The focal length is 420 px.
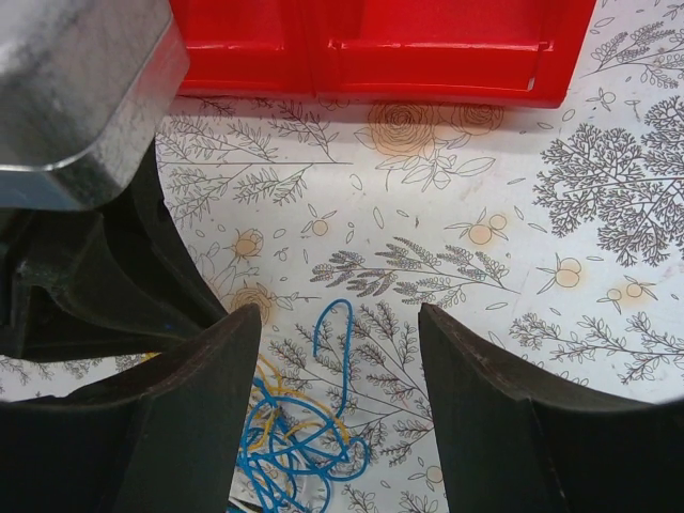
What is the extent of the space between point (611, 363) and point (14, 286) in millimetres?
237

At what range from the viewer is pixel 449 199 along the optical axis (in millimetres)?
227

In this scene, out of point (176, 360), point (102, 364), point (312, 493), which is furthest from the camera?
point (102, 364)

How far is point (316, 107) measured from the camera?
9.84 inches

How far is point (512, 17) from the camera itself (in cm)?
22.1

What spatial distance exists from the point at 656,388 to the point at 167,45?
23.9 centimetres

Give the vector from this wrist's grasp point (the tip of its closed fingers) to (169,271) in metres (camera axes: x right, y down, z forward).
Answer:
(-0.065, -0.015, 0.011)

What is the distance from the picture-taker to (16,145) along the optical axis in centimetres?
6.6

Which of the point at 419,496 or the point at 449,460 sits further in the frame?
the point at 419,496

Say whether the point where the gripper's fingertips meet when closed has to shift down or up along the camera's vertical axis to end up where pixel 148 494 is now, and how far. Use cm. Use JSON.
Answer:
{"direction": "down", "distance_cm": 1.9}

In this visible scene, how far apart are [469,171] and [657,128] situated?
90 millimetres

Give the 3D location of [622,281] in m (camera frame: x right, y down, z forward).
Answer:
(0.137, 0.010, 0.203)

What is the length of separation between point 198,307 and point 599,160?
0.206 metres

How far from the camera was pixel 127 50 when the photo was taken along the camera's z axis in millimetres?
66

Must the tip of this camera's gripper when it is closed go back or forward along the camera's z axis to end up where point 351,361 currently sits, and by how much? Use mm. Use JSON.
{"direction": "forward", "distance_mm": 87}

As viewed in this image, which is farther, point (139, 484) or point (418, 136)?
point (418, 136)

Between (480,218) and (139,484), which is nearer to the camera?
(139,484)

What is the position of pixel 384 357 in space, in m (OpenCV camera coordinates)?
(0.023, 0.053, 0.231)

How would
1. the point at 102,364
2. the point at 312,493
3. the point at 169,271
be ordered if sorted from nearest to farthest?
the point at 169,271 < the point at 312,493 < the point at 102,364

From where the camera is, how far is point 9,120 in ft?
0.201

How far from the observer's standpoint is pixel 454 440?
10.3cm

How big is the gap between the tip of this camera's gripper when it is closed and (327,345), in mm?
96

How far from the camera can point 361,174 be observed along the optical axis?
9.47 inches

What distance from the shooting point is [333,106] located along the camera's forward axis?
24.7cm

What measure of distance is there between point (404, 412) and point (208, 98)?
0.226m

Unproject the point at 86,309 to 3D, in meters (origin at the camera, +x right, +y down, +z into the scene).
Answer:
(-0.070, 0.013, 0.114)

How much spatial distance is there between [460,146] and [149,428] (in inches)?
8.14
